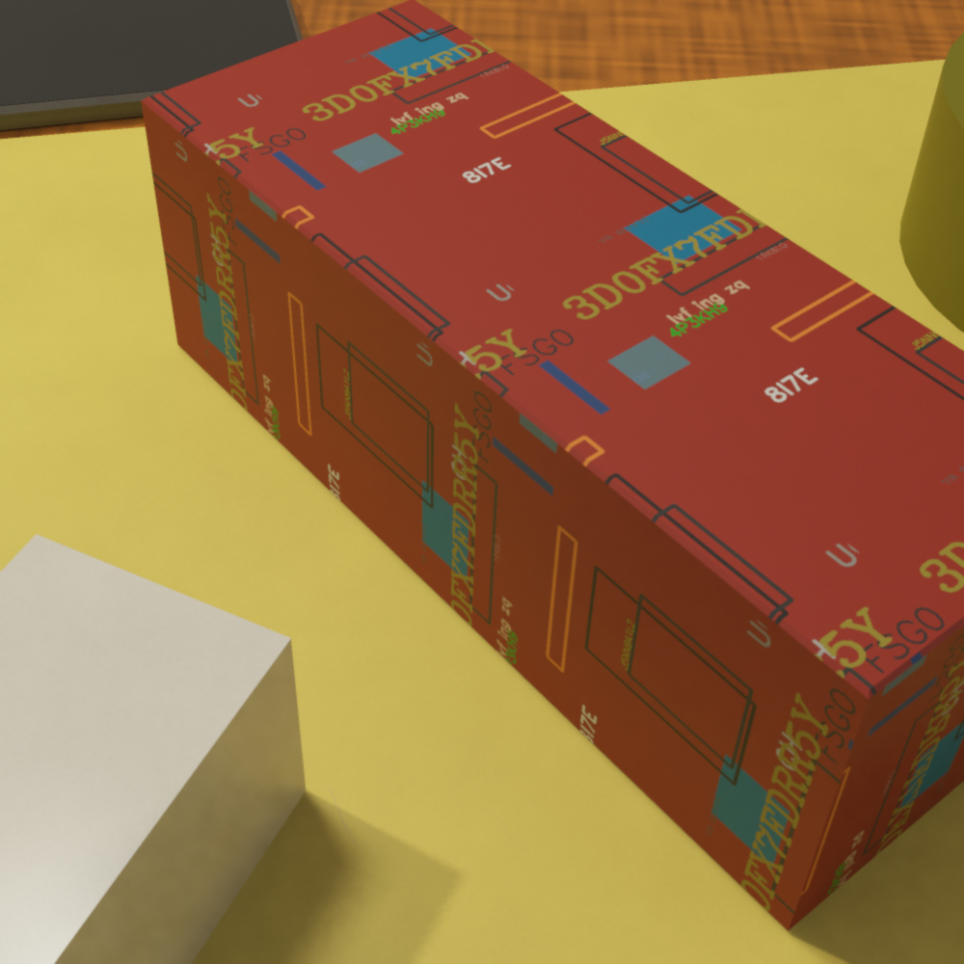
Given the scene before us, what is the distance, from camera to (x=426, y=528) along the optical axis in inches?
12.19

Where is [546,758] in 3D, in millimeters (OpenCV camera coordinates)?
(12, 53, 293)

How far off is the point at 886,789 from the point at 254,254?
0.536ft

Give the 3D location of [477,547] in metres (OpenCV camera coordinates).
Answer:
(-0.001, 0.013, 0.295)

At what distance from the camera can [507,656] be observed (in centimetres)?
30.7

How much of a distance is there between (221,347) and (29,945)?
0.169 metres

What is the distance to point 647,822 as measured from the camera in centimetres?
28.3

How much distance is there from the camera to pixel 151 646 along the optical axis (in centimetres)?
25.2

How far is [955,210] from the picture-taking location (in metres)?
0.375

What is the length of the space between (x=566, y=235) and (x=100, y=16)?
24.2 centimetres

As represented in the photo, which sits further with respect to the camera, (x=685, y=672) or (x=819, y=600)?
(x=685, y=672)

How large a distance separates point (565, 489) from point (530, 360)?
0.025 m

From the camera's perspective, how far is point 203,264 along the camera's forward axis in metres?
0.338

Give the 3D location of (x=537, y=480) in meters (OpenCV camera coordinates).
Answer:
(0.010, 0.000, 0.265)

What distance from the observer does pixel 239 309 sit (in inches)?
13.16

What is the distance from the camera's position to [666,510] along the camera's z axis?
0.243 metres

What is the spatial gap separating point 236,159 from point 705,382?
11.0cm

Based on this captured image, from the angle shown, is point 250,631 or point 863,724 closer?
point 863,724

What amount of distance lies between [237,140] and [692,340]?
0.107m

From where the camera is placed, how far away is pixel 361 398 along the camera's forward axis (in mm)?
306

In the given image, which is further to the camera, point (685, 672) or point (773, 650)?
point (685, 672)
